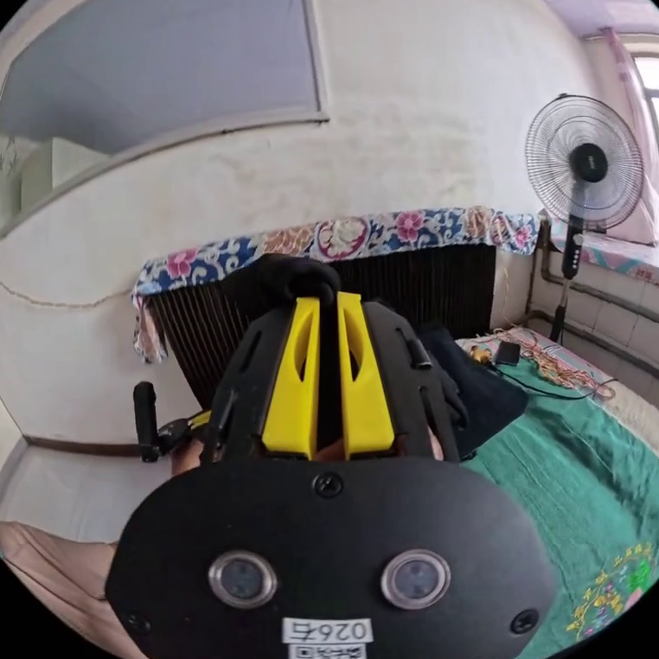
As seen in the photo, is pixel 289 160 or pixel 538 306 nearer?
pixel 289 160

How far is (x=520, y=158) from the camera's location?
3.110 ft

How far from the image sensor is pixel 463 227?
948 millimetres

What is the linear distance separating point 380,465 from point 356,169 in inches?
43.47

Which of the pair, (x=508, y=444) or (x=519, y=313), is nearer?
(x=508, y=444)

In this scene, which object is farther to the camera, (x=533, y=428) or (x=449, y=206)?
(x=449, y=206)

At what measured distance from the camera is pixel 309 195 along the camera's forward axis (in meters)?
0.91

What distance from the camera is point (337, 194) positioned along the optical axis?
0.93 metres

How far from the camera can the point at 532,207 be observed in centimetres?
108.3

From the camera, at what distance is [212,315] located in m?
0.96

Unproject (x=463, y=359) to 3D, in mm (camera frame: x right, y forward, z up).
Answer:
(394, 655, -96)

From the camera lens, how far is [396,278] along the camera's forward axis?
1.00 m

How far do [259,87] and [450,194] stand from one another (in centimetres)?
101.6

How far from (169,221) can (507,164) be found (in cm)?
178.6

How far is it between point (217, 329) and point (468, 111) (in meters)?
1.66

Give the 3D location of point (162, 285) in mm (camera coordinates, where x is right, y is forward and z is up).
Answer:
(-696, 865, 163)

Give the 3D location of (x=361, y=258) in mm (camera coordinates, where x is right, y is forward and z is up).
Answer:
(126, 939, 284)

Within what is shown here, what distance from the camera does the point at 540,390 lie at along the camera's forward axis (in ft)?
2.33

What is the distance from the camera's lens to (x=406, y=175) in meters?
0.93

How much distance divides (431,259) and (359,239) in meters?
0.34

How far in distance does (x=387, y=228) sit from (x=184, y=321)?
0.94m

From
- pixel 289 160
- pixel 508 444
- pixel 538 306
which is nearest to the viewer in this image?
pixel 508 444

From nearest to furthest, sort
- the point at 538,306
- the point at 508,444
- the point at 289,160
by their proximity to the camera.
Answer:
the point at 508,444 → the point at 289,160 → the point at 538,306
